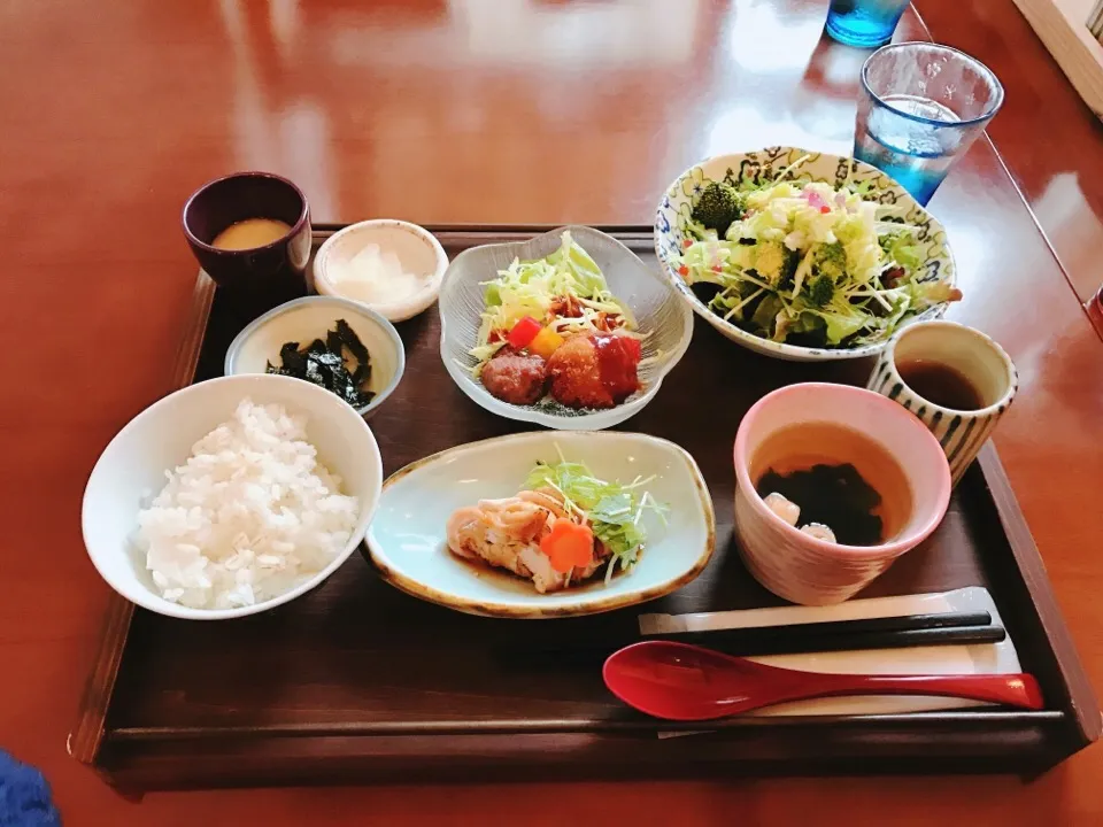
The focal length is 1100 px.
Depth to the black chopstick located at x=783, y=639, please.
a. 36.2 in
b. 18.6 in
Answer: b.
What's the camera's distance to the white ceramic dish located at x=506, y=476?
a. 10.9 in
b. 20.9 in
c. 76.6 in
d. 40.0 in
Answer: b.
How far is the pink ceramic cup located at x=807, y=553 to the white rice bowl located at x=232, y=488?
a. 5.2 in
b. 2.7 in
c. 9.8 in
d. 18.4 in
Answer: c.
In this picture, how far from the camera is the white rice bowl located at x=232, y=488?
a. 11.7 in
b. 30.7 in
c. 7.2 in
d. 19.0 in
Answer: d.
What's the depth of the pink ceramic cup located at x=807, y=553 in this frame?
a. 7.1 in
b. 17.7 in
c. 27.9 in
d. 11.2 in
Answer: b.
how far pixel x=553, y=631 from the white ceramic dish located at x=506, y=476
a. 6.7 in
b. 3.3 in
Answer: b.
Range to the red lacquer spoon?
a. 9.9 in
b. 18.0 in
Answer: b.
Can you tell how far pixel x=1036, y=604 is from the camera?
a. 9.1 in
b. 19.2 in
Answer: b.
